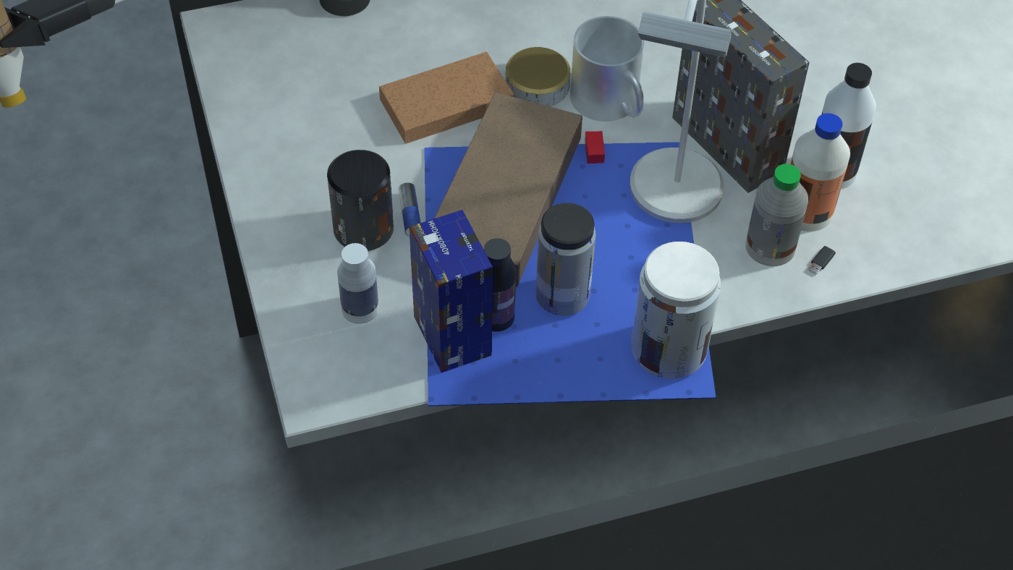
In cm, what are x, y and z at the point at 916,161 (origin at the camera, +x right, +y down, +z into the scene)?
(52.3, -15.8, 204.8)

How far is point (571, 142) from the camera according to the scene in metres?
2.00

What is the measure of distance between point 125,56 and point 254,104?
4.023 feet

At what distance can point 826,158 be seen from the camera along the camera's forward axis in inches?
74.04

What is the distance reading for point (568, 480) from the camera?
264.8 centimetres

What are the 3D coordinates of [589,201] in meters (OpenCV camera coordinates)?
(0.103, -0.104, 1.997)

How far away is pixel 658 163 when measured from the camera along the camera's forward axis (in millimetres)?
2012

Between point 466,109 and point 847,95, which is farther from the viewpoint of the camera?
point 466,109

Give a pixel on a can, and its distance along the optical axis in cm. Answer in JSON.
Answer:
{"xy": [361, 199], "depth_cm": 186.5}

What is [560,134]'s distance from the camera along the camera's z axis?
2003 mm

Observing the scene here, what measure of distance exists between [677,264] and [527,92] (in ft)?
1.39

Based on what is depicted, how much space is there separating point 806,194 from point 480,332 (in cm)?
42.1

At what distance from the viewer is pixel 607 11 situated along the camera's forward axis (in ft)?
7.23

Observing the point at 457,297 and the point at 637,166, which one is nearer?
the point at 457,297

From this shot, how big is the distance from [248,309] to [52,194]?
0.52 m

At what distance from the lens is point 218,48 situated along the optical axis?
2.15m

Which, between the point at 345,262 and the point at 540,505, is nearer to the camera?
the point at 345,262

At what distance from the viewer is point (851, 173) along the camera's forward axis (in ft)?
6.56

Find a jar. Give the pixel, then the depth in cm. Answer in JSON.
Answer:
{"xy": [675, 309], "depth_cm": 173.1}
